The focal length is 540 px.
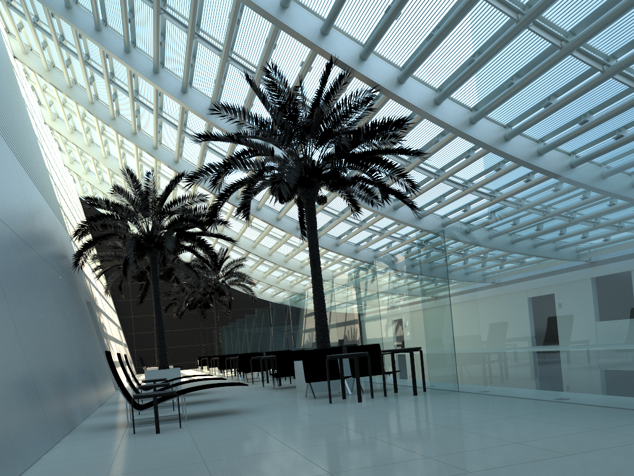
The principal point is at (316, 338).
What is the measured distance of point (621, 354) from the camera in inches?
222

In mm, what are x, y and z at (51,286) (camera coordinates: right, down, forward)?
(-5373, -1063, 10932)

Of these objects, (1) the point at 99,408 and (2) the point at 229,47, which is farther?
(2) the point at 229,47

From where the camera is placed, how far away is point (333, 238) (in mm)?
24160

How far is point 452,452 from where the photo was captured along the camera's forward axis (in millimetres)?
4341

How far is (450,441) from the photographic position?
479cm

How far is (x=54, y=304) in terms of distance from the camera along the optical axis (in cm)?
1048

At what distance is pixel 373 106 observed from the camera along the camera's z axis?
13.1m

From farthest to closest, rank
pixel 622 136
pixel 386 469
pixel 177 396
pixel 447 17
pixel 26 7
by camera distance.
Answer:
pixel 26 7
pixel 622 136
pixel 447 17
pixel 177 396
pixel 386 469

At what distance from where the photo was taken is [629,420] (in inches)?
198

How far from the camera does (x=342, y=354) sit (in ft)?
28.0

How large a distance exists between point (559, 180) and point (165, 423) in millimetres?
6195

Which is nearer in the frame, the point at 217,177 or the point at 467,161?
the point at 217,177

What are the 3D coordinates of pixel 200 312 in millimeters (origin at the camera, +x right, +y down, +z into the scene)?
(-8112, -1849, 37718)

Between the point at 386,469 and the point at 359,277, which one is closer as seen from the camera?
the point at 386,469

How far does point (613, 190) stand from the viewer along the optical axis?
5575 millimetres

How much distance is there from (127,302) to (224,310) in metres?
7.04

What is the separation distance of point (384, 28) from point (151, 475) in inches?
383

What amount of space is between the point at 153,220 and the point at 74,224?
10295mm

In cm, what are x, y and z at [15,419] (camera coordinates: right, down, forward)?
(-302, 81, 540)

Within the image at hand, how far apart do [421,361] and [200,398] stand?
5.28 meters

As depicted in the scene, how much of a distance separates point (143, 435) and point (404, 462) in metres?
4.04

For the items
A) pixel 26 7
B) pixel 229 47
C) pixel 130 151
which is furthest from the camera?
pixel 130 151
